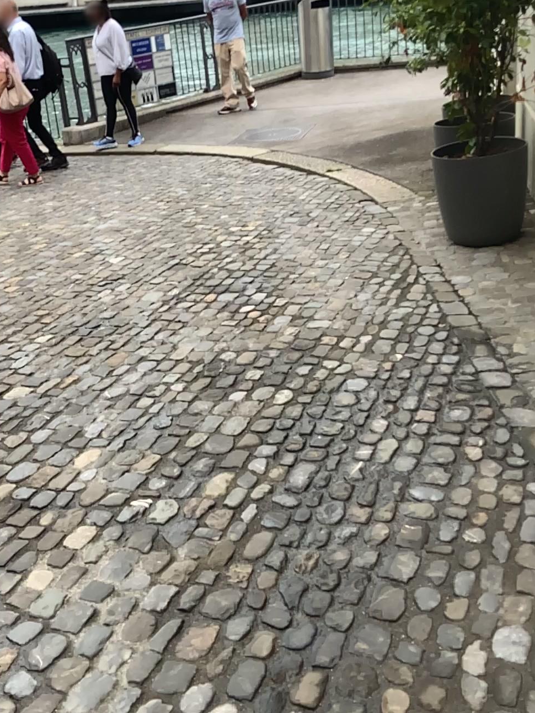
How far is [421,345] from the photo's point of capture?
12.7ft

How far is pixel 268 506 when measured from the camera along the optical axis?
279 centimetres

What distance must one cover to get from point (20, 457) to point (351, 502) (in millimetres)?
1224

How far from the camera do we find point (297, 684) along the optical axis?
2.08 meters

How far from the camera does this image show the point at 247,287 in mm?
4713

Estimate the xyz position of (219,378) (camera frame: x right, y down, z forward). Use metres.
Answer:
(-0.20, 0.09, 3.69)

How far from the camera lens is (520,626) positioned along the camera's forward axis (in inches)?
87.0

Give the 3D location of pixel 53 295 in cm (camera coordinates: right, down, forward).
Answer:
(-120, -34, 487)

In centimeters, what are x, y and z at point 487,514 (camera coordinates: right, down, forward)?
(65, 47, 266)

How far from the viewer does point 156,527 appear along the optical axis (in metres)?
2.71

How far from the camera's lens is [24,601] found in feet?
7.90

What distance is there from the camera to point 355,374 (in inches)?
144

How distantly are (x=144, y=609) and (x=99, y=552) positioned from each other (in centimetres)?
32

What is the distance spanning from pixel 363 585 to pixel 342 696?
1.32 ft

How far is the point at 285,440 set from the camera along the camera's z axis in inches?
125
